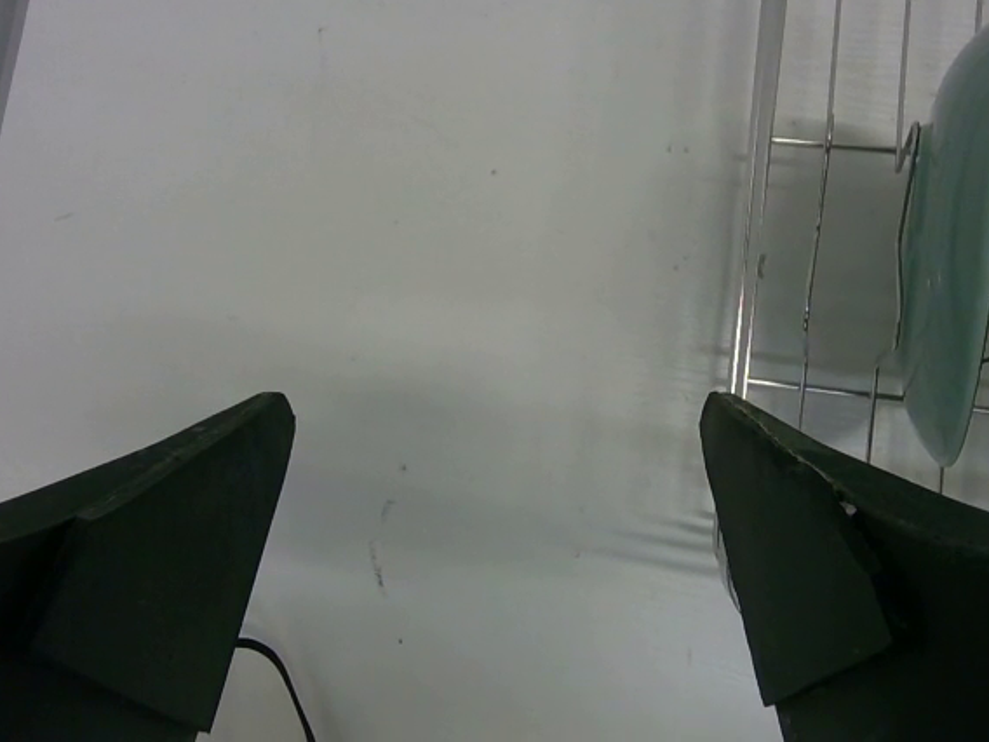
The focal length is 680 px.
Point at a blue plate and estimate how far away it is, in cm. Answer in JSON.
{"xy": [956, 209], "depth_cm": 18.5}
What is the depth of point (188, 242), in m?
0.358
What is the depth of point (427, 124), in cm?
34.7
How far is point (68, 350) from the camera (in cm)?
36.2
